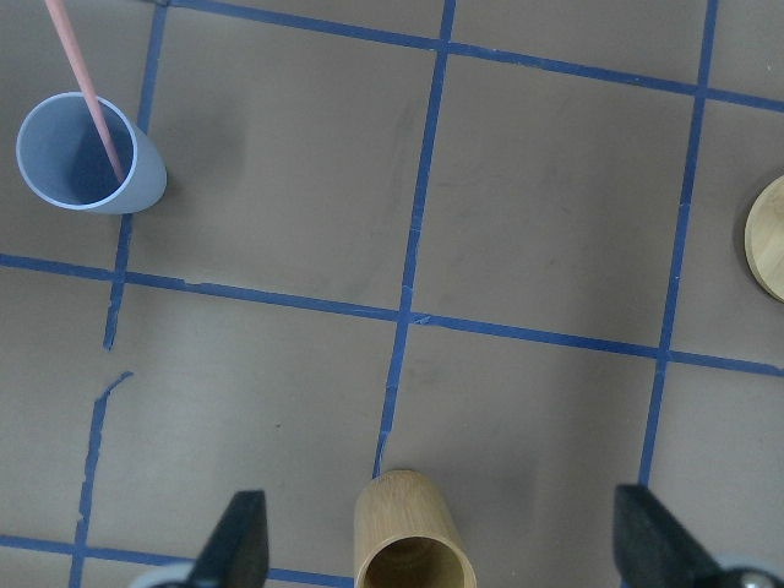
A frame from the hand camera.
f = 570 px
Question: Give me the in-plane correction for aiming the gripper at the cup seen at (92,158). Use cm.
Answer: Left 26 cm, up 14 cm.

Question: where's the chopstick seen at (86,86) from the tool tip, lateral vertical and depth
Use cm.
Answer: Left 21 cm, up 17 cm, forward 22 cm.

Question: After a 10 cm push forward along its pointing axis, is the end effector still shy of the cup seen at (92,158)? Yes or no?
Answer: Yes.

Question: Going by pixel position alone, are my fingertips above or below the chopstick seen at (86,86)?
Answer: Below.

